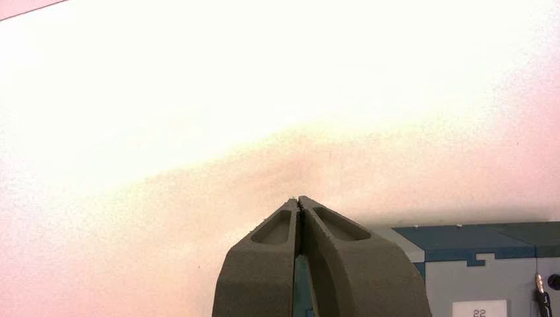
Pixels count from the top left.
Prompt: Now find how far the surface at (302, 228) is from the surface at (493, 146). Give it in cm. Reply in plain English.
Response: Going straight from the surface at (493, 146) to the surface at (302, 228) covers 33.3 centimetres.

Prompt: Find the depth of the surface at (302, 228). Give it in cm. Reply in plain English.
Response: From the lens, the surface at (302, 228) is about 12.7 centimetres away.

Prompt: Is the surface at (505, 240) nearer to the camera than the surface at (129, 284), or the other way round? Reply in plain English.
Response: Checking the surface at (129, 284) against the surface at (505, 240), the one with less depth is the surface at (505, 240).

Prompt: Give me the depth of the surface at (98, 172). Give it in cm. Reply in plain English.
Response: Relative to the camera, the surface at (98, 172) sits at a depth of 33.2 centimetres.

Prompt: Let me know whether the surface at (372, 83) is farther from the camera than 19 centimetres. Write 1 for yes and 0 for no.
Response: 1

